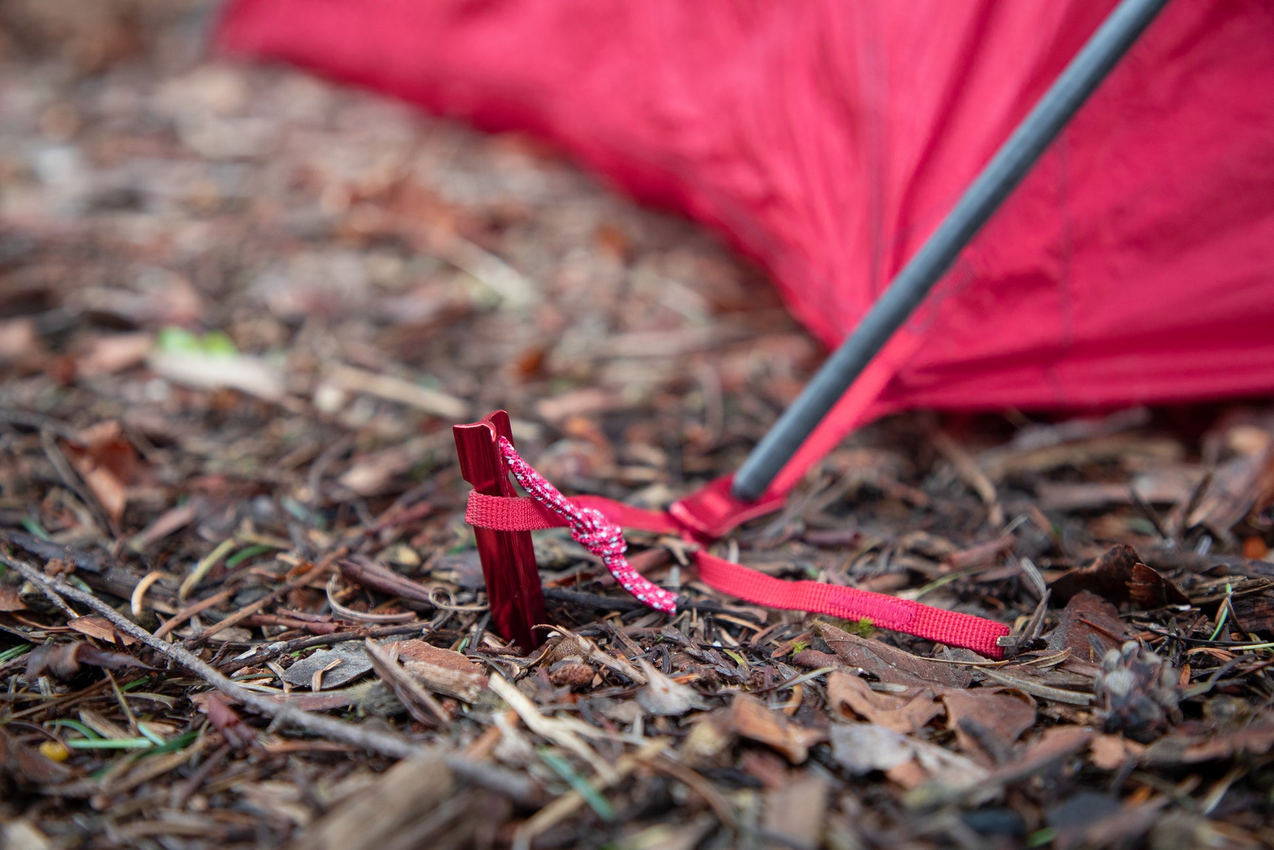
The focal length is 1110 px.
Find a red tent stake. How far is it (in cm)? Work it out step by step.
Position in the image: (502, 545)
Edges: (479, 421), (527, 650)
Apparent size = sqrt((527 - 479)**2 + (650 - 421)**2) = 234 px
True size ~ 6.5 cm
Distance = focal length * true size / apparent size = 1110 * 6.5 / 234 = 30.8 cm
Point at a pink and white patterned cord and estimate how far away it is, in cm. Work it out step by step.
Position in the image: (589, 532)
Edges: (499, 445), (674, 613)
Apparent size = sqrt((674 - 499)**2 + (613 - 445)**2) = 243 px
True size ~ 6.9 cm
Distance = focal length * true size / apparent size = 1110 * 6.9 / 243 = 31.5 cm
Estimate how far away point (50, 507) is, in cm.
37.2
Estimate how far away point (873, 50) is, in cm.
41.4
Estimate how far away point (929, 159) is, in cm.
39.3
